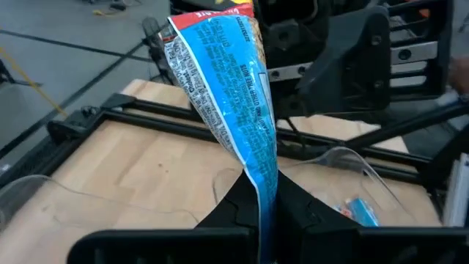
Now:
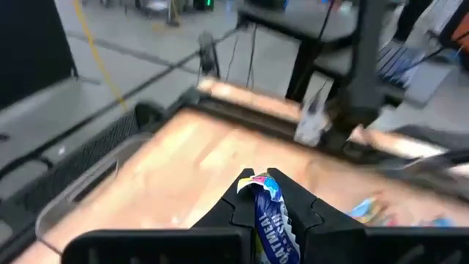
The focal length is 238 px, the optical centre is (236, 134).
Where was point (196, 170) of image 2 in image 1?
[116, 189]
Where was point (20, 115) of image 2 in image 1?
out of view
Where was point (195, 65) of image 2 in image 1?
[146, 53]
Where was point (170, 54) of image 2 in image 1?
[117, 43]
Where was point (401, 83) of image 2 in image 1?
hidden
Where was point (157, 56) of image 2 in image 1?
[103, 47]
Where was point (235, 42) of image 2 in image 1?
hidden
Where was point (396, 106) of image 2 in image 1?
hidden
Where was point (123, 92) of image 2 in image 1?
[69, 91]
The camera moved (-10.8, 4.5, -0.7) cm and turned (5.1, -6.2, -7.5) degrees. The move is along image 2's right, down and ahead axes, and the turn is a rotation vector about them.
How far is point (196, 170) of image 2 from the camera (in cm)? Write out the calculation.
Same point in image 1: (116, 189)
Lens distortion: small
Without the rotation = (116, 189) rotated by (-5.1, 6.2, 7.5) degrees = (137, 194)
Disparity in x = 137 − 196 = -59 px
Pixels from centre = 137 − 236 = -99 px
Depth = (focal length × move right − pixels from centre × move ahead) / disparity = (238 × (-10.8) − (-99) × (-0.7)) / (-59) = (-2570.4 − 69.3) / (-59) = -2639.7 / (-59) = 44.7 cm
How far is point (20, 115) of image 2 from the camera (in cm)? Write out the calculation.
Same point in image 1: out of view, so can't triangulate
Depth by eye ≈ 174.7 cm
